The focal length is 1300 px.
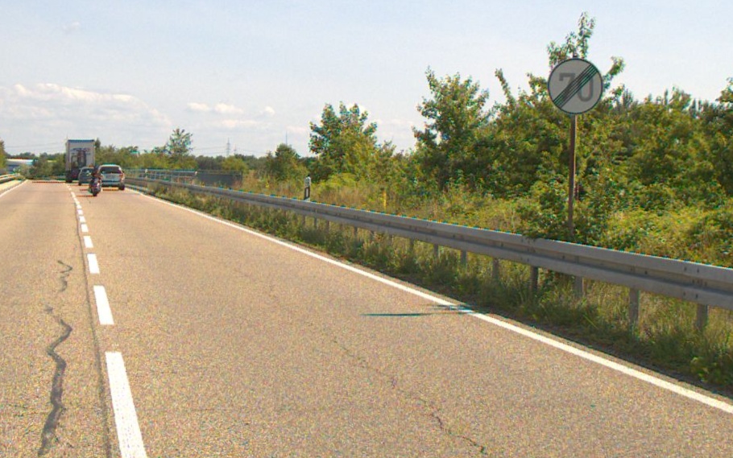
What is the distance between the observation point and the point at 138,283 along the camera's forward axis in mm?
16794

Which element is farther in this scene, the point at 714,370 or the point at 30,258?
the point at 30,258

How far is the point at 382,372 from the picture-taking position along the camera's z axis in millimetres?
9906

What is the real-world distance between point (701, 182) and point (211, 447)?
68.7ft

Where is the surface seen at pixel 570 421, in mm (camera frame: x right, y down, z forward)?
(1233, 1115, 8192)

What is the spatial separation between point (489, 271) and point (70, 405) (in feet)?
27.8

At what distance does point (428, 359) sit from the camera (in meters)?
10.6

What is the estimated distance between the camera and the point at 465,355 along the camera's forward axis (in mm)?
10920

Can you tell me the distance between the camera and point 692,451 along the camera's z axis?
7.33 m

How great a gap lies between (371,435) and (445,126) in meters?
33.2

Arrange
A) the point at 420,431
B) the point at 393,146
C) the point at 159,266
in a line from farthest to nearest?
the point at 393,146
the point at 159,266
the point at 420,431

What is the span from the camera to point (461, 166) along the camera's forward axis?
40288mm

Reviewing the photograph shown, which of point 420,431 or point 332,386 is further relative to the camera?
point 332,386

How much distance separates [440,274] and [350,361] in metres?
6.48

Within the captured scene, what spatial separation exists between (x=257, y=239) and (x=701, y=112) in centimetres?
930

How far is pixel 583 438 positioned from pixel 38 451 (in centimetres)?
308

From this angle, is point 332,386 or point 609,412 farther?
point 332,386

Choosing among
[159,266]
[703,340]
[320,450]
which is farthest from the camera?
[159,266]

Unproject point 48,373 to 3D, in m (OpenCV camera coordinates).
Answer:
(-2.31, 1.02, 9.37)

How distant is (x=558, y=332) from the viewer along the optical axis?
12353 mm

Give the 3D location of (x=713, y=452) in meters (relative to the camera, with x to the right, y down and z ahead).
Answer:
(1.85, 1.14, 7.32)

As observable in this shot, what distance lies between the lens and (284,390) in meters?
8.90

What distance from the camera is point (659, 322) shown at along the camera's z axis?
36.6ft
